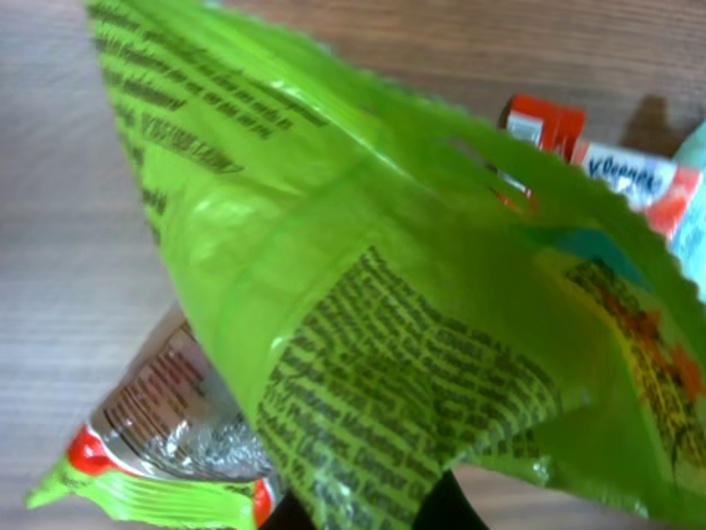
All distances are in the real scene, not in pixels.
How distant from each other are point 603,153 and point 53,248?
24.9 cm

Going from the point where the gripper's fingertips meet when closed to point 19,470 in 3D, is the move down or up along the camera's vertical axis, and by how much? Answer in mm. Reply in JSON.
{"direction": "down", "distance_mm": 75}

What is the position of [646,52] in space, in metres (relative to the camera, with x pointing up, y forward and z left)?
(0.100, 0.216, -0.138)

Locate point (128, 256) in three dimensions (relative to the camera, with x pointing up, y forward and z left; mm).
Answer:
(4, 227, 103)

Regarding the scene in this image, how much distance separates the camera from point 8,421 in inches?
9.86

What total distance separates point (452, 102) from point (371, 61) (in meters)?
0.041

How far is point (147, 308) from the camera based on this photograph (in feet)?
0.774

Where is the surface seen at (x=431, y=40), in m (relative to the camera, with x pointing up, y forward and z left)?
(0.098, 0.206, -0.034)

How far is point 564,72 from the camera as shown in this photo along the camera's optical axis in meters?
0.215

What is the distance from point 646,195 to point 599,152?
0.027 meters

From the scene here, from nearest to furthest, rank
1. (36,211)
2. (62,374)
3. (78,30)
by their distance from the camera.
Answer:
(78,30), (36,211), (62,374)

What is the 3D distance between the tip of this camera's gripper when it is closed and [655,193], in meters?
0.170

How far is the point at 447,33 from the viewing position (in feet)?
0.674

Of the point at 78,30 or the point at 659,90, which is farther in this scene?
the point at 659,90

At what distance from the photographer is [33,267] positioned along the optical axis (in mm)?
224

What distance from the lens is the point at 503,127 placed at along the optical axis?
22.1 centimetres

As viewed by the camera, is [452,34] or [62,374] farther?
[62,374]

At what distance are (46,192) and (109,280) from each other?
0.152 ft

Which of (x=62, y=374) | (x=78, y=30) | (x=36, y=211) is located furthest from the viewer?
(x=62, y=374)

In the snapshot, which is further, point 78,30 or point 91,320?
point 91,320

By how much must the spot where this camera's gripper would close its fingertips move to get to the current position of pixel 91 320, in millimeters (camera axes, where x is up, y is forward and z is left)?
(7, 140, 130)

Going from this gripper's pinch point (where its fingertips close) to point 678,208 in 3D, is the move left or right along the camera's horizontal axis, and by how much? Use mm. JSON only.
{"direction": "right", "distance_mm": 134}

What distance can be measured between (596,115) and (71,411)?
302 mm

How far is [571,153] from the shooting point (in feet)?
0.698

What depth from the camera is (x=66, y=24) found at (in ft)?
0.632

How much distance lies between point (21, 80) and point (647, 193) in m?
0.262

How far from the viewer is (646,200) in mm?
195
